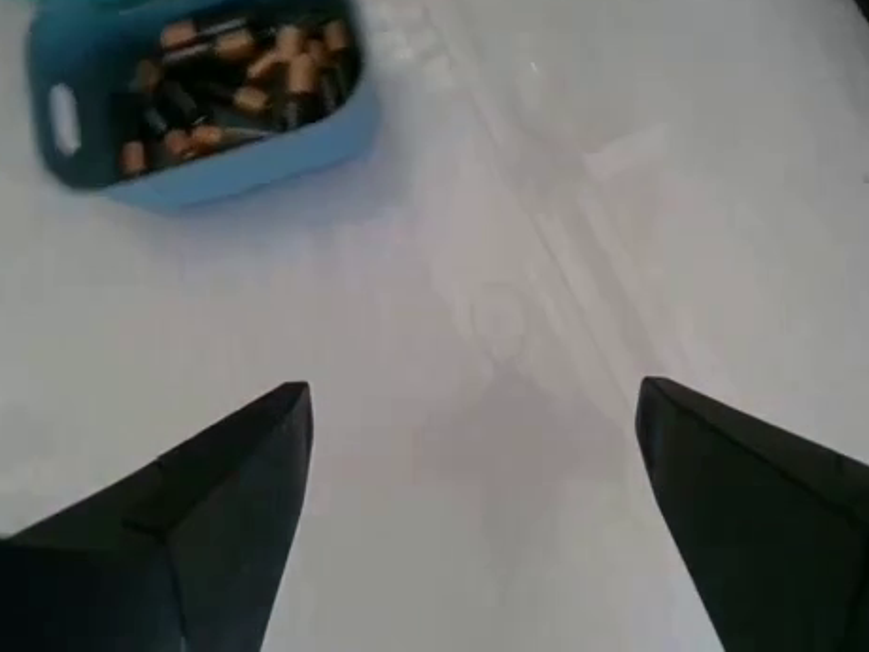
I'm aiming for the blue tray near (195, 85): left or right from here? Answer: left
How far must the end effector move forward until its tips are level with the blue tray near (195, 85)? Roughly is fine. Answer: 24 centimeters
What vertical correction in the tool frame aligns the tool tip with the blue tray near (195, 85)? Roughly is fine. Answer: 5 centimeters up
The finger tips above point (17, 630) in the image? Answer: yes
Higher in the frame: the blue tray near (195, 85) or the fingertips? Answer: the blue tray near (195, 85)
